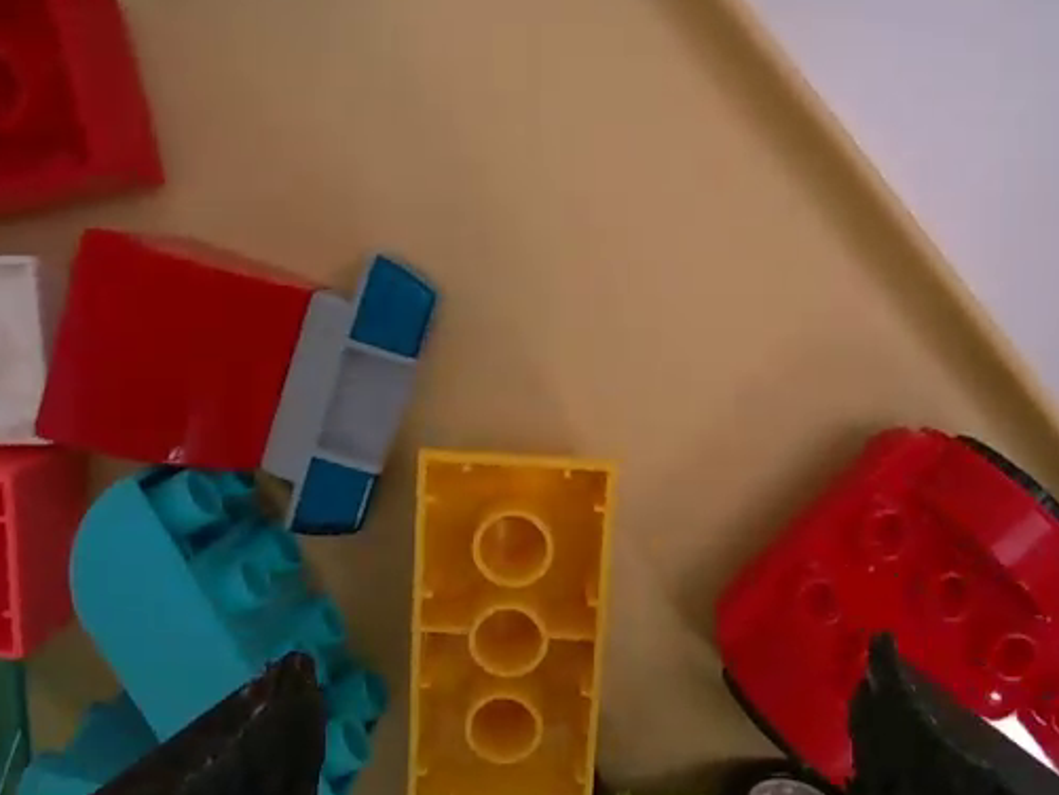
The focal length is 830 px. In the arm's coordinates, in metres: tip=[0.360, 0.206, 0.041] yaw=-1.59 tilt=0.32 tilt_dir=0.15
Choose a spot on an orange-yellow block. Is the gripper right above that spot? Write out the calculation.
Orange-yellow block: at (510, 527)
Spot straight below the gripper: (595, 580)
Gap right in the image ≈ -0.014 m
Gap up in the image ≈ 0.009 m
Image right, in the arm's axes = (cos(yaw), sin(yaw)) = (cos(-1.59), sin(-1.59)) = (-0.019, -1.000)
Image up, in the arm's axes = (-sin(yaw), cos(yaw)) = (1.000, -0.019)
Move = gap right · image right + gap up · image up = -0.014 · (-0.019, -1.000) + 0.009 · (1.000, -0.019) = (0.009, 0.014) m
Target = tip + move = (0.360, 0.206) + (0.009, 0.014) = (0.369, 0.220) m
Distance to move = √(0.009² + 0.014²) = 0.017 m
Lined up (within 0.02 m)? 0.017 < 0.02, so yes
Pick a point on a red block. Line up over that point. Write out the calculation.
Red block: at (17, 111)
Spot straight below the gripper: (595, 580)
Gap right in the image ≈ -0.083 m
Gap up in the image ≈ 0.073 m
Image right, in the arm's axes = (cos(yaw), sin(yaw)) = (cos(-1.59), sin(-1.59)) = (-0.019, -1.000)
Image up, in the arm's axes = (-sin(yaw), cos(yaw)) = (1.000, -0.019)
Move = gap right · image right + gap up · image up = -0.083 · (-0.019, -1.000) + 0.073 · (1.000, -0.019) = (0.075, 0.082) m
Target = tip + move = (0.360, 0.206) + (0.075, 0.082) = (0.435, 0.288) m
Distance to move = √(0.075² + 0.082²) = 0.111 m
Lined up before moving (within 0.02 m)? 0.111 ≥ 0.02, so no
